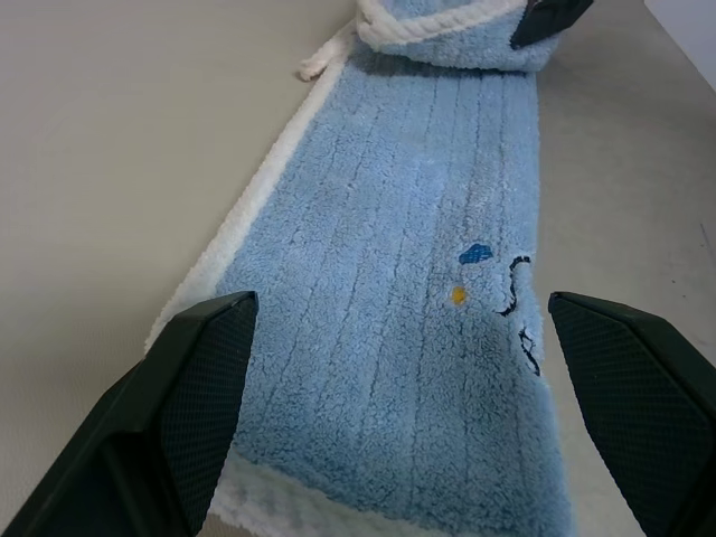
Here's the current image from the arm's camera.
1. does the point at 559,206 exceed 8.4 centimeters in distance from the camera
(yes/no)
yes
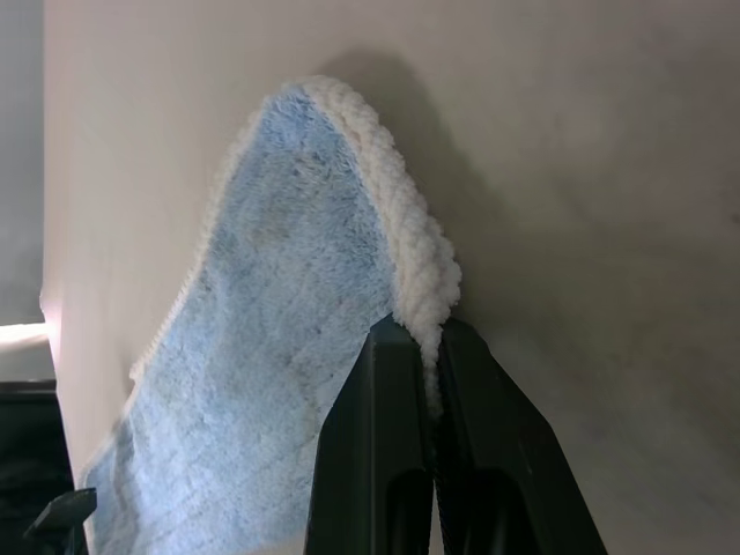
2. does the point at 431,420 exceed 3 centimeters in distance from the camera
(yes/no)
yes
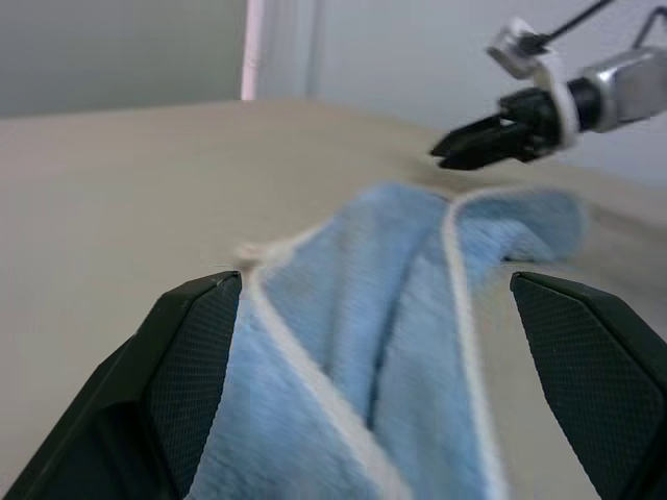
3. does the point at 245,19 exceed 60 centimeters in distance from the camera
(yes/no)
yes
